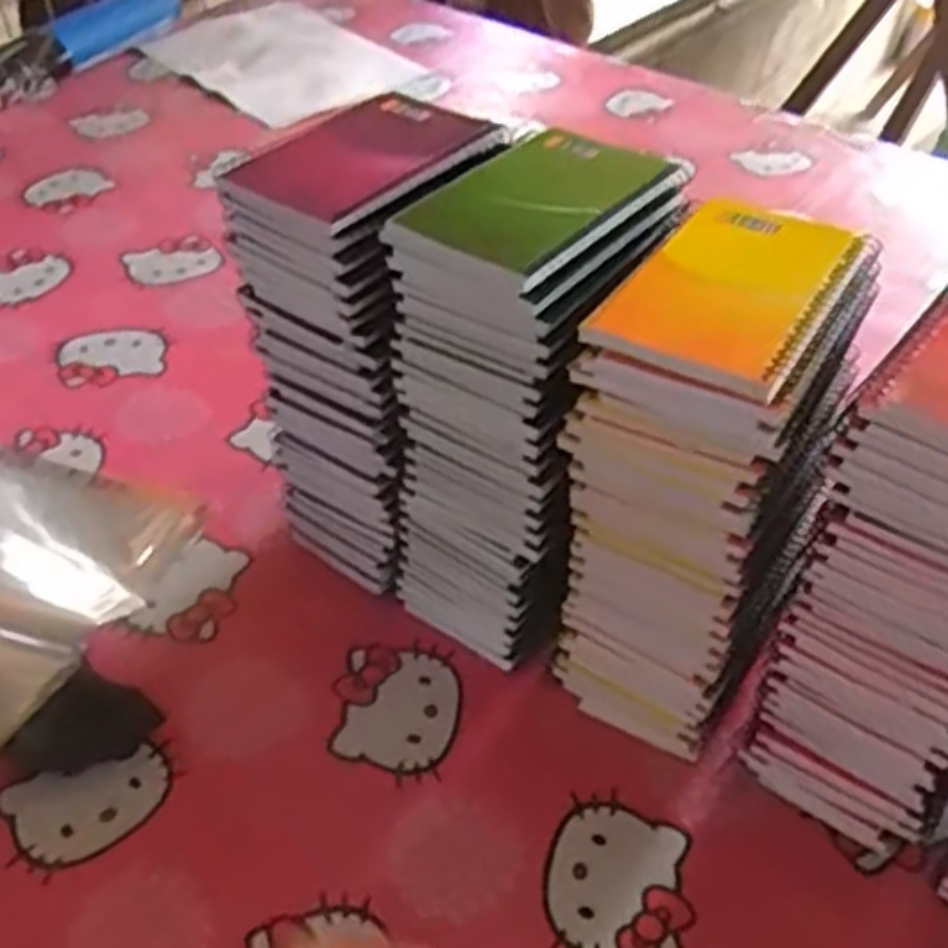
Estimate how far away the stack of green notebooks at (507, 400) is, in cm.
59.9
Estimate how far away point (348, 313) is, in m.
0.59
